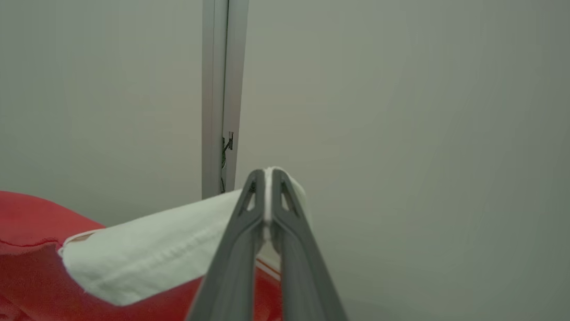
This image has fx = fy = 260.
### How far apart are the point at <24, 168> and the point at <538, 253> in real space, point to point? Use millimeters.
1064 mm

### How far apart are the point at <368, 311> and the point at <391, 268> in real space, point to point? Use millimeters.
132 mm

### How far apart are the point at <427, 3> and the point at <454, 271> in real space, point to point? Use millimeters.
492 mm

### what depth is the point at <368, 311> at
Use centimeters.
57.8 cm

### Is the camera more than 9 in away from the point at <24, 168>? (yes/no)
yes

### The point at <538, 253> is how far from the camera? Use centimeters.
49.0 cm

